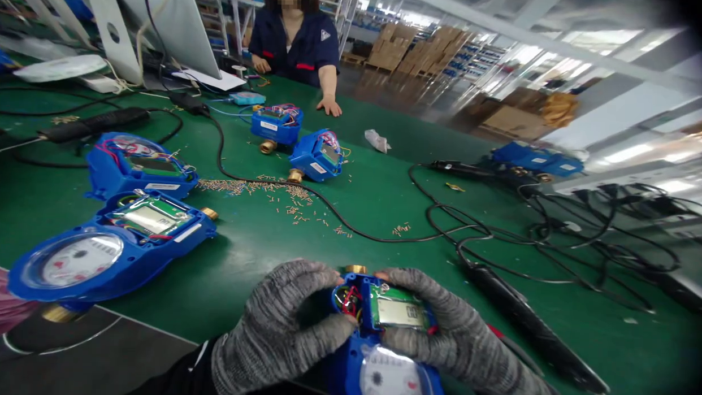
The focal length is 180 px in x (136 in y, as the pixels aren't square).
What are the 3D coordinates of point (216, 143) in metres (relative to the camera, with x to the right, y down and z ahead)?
(-0.353, -0.188, 0.393)

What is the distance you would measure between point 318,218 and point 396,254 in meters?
0.173

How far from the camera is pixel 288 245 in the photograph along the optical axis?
0.287 metres

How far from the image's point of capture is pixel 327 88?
0.783m

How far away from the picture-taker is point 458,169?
2.146ft

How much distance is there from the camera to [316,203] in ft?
1.220

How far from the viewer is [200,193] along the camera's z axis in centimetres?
29.0

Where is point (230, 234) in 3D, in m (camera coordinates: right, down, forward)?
(-0.209, 0.086, 0.264)

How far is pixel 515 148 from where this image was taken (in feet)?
2.688

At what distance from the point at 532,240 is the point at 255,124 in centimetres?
78.2

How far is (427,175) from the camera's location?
0.619m

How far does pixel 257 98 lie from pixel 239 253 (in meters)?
0.719

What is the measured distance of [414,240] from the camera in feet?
1.321

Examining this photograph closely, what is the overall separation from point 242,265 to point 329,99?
0.868 meters

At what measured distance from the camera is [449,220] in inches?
19.10

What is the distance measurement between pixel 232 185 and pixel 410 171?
19.96 inches

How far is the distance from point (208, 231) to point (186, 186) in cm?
12.6

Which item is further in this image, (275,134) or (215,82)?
(215,82)

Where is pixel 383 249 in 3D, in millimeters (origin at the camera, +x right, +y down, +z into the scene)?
(57, 131, 355)
